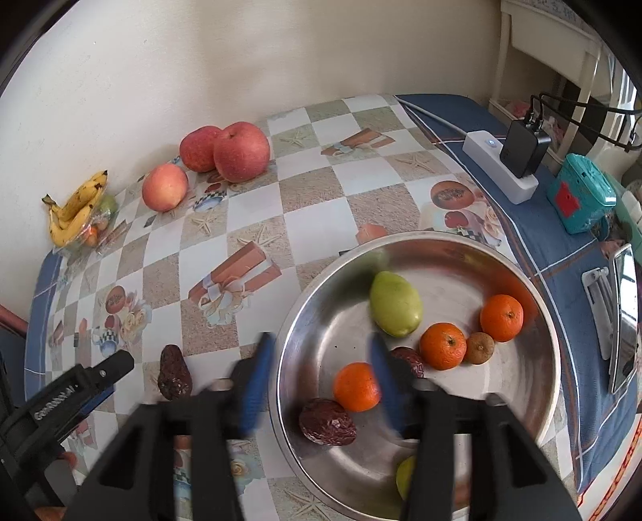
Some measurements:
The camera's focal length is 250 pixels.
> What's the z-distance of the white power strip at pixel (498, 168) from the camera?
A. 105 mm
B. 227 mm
B
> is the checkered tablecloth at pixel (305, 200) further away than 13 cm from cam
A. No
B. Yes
B
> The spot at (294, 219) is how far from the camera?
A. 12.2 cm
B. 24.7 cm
B
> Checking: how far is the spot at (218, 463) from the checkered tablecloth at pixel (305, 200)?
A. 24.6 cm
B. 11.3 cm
A
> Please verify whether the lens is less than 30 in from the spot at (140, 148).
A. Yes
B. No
A
